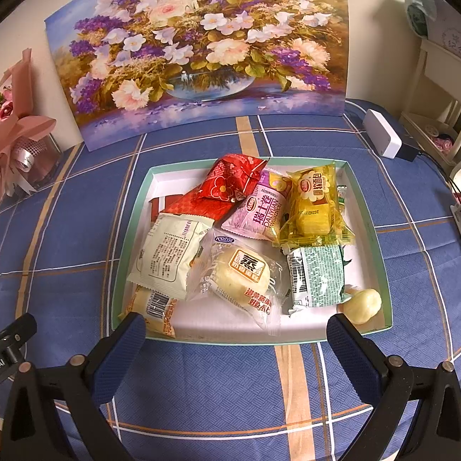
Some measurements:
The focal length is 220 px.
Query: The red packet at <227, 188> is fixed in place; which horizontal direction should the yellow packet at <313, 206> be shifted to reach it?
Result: left
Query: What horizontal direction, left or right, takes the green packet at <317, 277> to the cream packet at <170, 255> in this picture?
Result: left
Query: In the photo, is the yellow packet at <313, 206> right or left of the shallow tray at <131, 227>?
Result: right
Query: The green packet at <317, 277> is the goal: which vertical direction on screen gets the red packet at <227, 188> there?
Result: down
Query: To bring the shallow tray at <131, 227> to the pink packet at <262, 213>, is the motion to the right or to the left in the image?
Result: right
